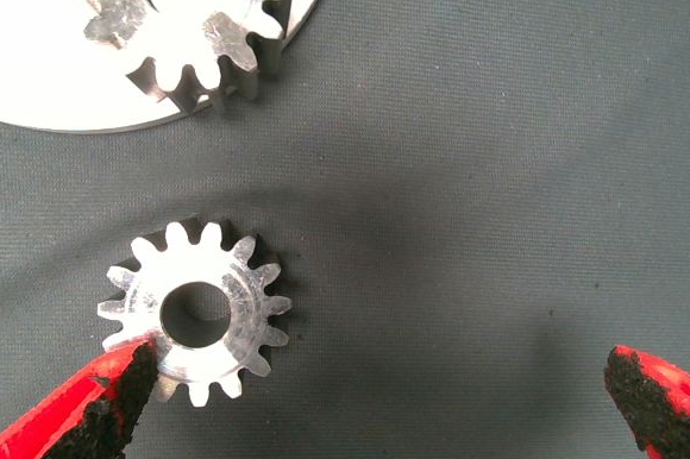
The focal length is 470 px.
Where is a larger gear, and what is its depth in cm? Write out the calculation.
Pixel: (183, 56)
Edges: (85, 33), (283, 33)
Size in the image = 283 - 85 = 198 px
Real size ≈ 3.9 cm
Distance = focal length * real size / size in the image = 470 * 3.9 / 198 = 9.3 cm
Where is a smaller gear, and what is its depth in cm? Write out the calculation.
Pixel: (187, 263)
Edges: (132, 249), (266, 374)
Size in the image = sqrt((266 - 132)^2 + (374 - 249)^2) = 183 px
Real size ≈ 4.4 cm
Distance = focal length * real size / size in the image = 470 * 4.4 / 183 = 11.3 cm
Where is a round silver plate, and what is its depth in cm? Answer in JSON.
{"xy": [25, 68], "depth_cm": 10.5}
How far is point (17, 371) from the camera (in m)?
0.117
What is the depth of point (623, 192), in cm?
14.1
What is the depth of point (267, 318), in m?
0.114
